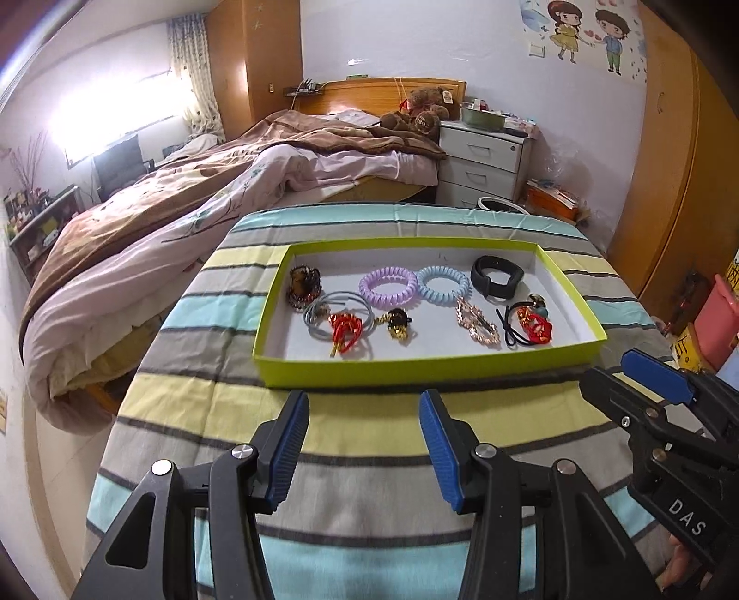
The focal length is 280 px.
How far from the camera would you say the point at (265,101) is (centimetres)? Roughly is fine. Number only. 167
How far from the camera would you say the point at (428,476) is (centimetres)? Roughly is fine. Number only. 15
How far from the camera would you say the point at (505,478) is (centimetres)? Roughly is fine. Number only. 6
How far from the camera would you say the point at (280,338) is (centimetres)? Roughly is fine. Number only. 22
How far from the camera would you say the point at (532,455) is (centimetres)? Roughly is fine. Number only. 15
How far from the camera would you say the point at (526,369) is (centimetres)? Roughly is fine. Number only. 19
